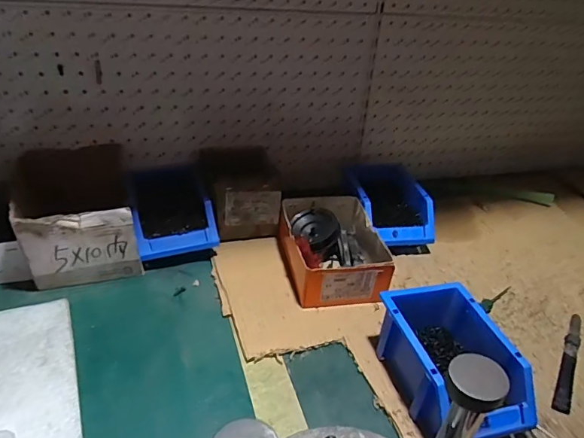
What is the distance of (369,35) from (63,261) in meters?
0.559

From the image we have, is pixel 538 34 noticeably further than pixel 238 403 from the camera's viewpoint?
Yes

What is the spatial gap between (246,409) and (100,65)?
20.46 inches

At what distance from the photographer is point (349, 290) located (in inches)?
24.47

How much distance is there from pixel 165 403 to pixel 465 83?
71.6 cm

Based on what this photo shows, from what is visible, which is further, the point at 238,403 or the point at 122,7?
the point at 122,7

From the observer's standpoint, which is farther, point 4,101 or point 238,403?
point 4,101

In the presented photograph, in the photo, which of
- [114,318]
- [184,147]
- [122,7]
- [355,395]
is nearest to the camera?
[355,395]

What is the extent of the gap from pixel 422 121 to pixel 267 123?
0.938 feet

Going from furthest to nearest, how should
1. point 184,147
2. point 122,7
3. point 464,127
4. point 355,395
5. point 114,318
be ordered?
1. point 464,127
2. point 184,147
3. point 122,7
4. point 114,318
5. point 355,395

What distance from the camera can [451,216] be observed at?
78.5 cm

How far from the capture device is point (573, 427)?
0.485 metres

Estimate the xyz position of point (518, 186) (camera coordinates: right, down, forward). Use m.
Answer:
(0.418, -0.056, 0.858)

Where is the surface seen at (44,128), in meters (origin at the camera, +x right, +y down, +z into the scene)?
(-0.366, -0.129, 0.725)

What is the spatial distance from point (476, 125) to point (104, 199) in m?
0.677

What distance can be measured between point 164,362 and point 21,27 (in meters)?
0.475

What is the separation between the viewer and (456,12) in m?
0.770

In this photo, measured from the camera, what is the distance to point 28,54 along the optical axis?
0.672 metres

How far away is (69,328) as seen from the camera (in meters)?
0.571

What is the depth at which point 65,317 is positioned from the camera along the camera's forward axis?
58.3cm

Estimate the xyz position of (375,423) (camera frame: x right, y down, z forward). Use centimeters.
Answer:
(9.2, 22.5, 48.1)

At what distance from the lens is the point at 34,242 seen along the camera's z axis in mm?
592

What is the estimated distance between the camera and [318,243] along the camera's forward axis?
679 mm
